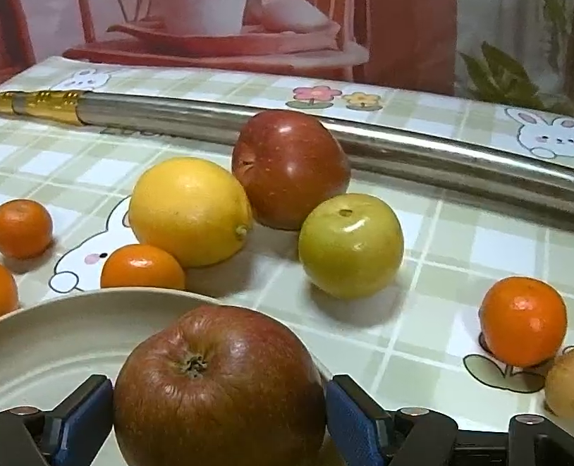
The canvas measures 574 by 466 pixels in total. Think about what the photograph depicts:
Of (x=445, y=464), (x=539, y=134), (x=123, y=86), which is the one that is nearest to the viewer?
(x=445, y=464)

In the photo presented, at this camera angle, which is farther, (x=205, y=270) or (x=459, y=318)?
(x=205, y=270)

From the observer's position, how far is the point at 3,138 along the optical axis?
0.424 meters

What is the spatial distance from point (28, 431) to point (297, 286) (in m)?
0.180

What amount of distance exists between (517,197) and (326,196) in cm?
11.6

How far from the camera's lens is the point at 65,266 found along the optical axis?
27.5 cm

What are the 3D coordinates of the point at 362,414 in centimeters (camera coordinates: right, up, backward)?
(1.7, -3.9, -11.0)

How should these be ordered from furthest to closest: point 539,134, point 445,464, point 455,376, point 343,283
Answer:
1. point 539,134
2. point 343,283
3. point 455,376
4. point 445,464

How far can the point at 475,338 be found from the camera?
222 mm

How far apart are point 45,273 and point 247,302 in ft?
0.387

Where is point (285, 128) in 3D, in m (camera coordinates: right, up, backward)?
(0.000, 0.052, -0.262)

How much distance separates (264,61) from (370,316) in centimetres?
52.3

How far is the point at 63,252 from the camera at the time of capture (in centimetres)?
28.6

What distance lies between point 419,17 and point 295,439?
57.8 cm

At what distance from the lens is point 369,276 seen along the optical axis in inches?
8.83

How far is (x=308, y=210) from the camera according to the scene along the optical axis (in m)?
0.262

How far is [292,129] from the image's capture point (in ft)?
0.859

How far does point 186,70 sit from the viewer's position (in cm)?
52.6

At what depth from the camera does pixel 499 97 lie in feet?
1.991

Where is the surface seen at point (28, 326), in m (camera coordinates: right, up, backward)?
(-0.112, -0.040, -0.208)

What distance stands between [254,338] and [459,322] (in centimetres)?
13.2

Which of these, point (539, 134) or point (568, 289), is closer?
point (568, 289)

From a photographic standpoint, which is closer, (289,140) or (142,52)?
(289,140)
